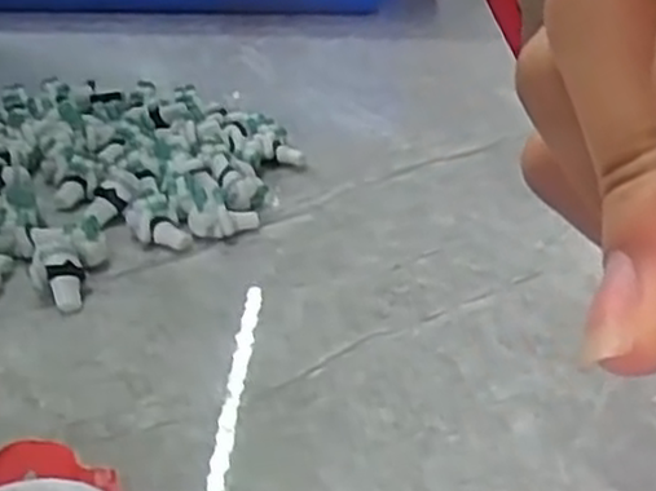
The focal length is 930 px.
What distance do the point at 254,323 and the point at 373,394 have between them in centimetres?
3.9

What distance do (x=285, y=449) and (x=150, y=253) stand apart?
87 mm

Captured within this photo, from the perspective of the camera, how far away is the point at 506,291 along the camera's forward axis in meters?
0.243

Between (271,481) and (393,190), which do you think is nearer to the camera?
(271,481)

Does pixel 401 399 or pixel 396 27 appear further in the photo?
pixel 396 27

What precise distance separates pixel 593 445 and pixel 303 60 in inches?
10.08

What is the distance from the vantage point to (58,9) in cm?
47.0

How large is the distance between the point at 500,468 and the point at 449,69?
24.9 cm

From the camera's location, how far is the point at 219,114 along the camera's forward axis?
1.035 ft

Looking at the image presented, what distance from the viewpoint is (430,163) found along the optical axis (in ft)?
1.023

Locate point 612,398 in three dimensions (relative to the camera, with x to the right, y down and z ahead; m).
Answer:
(0.061, 0.033, 0.207)

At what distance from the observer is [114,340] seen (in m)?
0.221

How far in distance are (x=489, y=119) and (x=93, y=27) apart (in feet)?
0.691

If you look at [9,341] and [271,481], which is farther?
[9,341]

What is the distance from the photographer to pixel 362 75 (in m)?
0.392

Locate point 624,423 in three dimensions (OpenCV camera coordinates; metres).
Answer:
(0.061, 0.037, 0.199)

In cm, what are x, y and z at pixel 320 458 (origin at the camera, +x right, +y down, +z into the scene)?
(-0.2, 4.2, 18.6)

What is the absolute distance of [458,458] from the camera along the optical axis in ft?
0.617

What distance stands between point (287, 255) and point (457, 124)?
0.114 meters

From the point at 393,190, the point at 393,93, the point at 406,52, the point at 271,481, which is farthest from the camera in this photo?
the point at 406,52

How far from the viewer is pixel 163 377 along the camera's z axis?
209 mm

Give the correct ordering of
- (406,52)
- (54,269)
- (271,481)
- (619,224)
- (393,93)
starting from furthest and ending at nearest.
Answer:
(406,52)
(393,93)
(54,269)
(271,481)
(619,224)

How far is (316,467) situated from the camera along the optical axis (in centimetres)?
18.4
